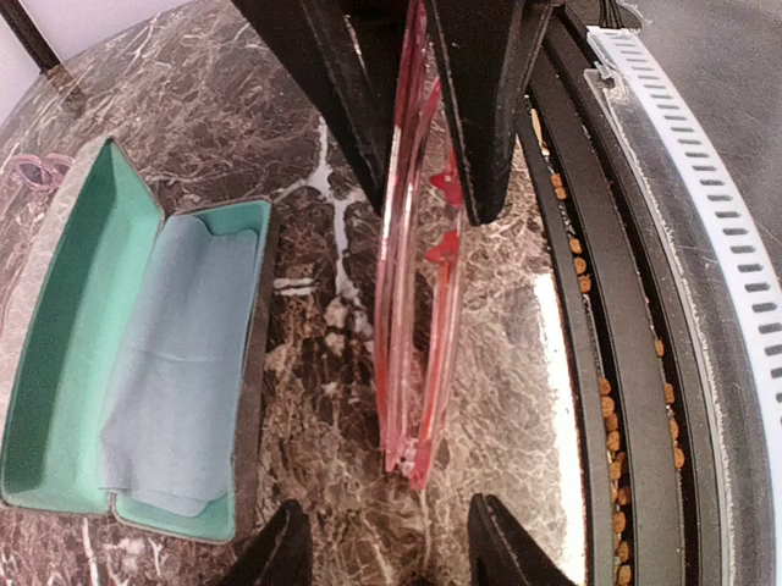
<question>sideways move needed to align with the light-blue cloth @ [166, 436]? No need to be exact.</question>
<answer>10cm left, approximately.</answer>
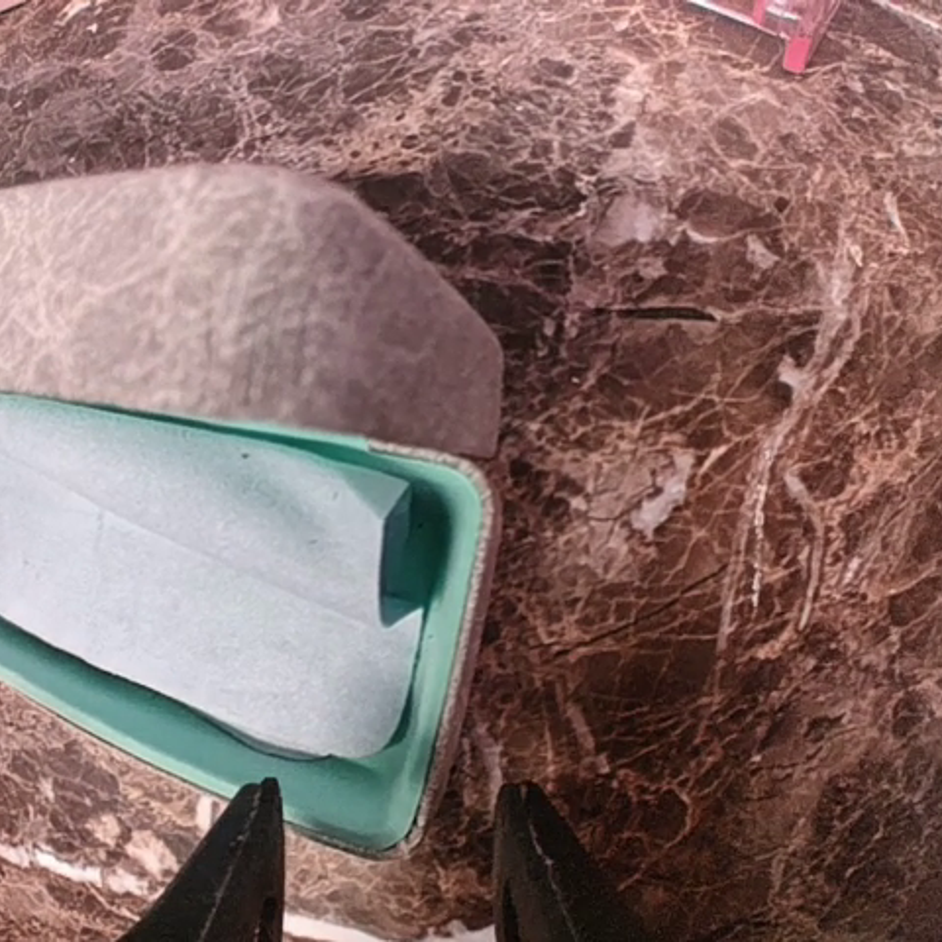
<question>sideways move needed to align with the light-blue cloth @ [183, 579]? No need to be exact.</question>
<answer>4cm left, approximately.</answer>
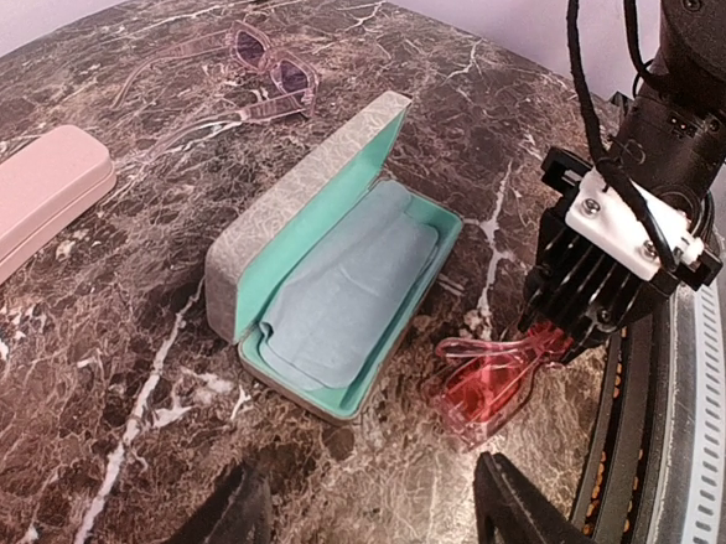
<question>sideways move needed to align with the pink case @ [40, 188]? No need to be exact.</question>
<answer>20cm left, approximately.</answer>
